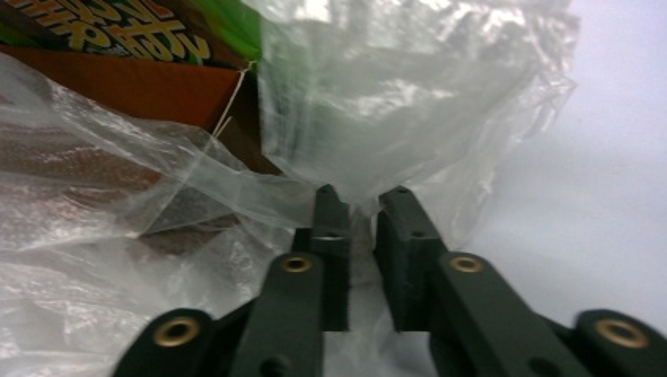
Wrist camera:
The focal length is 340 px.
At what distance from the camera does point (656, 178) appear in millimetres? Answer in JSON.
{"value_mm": 114}

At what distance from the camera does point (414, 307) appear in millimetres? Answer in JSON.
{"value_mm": 75}

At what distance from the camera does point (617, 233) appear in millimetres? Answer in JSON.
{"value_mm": 106}

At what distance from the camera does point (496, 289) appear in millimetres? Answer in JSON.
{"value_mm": 61}

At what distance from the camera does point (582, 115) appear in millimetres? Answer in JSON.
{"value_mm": 133}

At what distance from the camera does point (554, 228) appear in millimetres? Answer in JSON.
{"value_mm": 110}

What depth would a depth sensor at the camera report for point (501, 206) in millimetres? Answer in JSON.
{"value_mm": 107}

